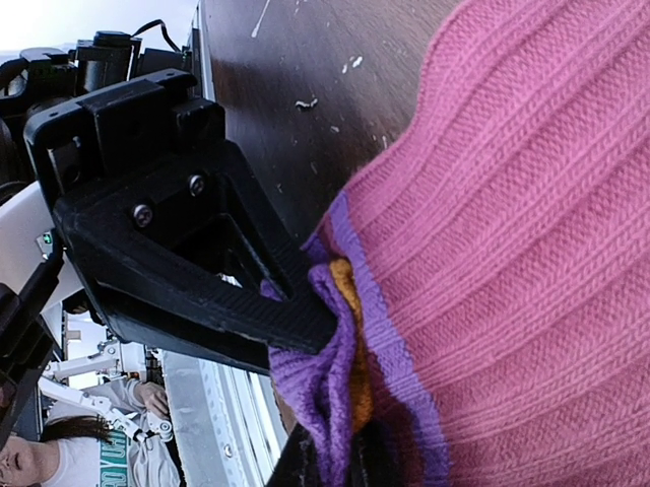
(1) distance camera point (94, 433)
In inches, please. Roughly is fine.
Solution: 30
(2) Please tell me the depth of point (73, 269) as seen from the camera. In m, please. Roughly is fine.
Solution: 0.10
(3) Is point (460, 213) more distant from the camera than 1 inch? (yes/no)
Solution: Yes.
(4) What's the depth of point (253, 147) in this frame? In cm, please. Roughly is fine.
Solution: 18
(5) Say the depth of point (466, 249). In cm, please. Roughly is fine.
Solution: 6
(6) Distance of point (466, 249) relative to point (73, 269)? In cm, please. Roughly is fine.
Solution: 13
